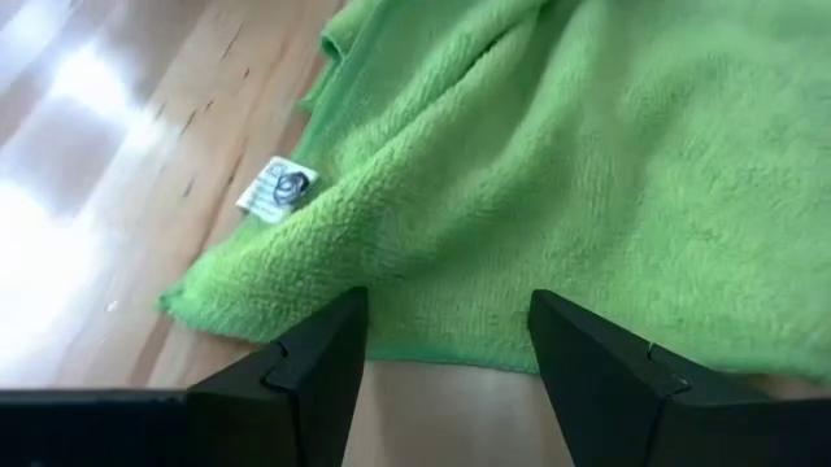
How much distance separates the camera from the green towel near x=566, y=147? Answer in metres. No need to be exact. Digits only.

0.12

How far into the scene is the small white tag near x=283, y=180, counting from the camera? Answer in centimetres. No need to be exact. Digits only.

12

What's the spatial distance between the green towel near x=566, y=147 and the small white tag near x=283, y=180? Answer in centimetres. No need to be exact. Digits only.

8

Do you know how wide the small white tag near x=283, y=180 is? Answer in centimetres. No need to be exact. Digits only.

2

